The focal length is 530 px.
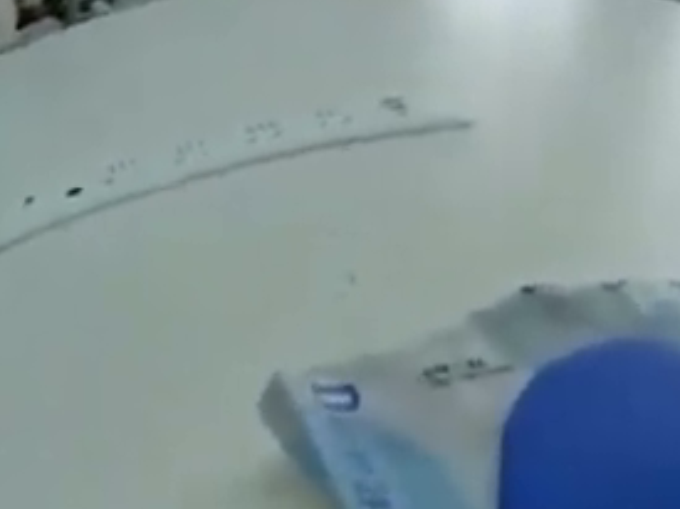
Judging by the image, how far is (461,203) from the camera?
0.246 meters

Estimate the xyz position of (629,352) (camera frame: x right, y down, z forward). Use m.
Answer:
(0.097, 0.029, 0.156)

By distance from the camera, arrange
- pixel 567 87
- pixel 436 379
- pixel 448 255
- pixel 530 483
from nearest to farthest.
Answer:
pixel 530 483 → pixel 436 379 → pixel 448 255 → pixel 567 87

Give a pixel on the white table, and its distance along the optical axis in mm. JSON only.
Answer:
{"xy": [48, 361], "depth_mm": 186}

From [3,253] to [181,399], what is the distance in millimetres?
163

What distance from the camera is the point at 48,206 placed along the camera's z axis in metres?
0.276

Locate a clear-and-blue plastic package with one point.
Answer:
(639,463)

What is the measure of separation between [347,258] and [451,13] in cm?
43.1

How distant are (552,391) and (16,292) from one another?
237mm

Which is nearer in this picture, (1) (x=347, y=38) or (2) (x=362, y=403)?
(2) (x=362, y=403)

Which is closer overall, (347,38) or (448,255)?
(448,255)

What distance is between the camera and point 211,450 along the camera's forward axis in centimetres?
15.3

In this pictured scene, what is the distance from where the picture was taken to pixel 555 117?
1.071 ft

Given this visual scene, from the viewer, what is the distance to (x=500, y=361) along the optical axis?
6.09 inches

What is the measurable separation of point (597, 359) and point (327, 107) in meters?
0.238

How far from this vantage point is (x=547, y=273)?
0.684 feet

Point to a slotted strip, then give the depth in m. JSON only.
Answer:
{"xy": [221, 164], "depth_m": 0.284}

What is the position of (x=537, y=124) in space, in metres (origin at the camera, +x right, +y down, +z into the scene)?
(0.122, -0.089, 0.315)

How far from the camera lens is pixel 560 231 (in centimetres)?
23.0

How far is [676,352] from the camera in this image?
0.156 metres
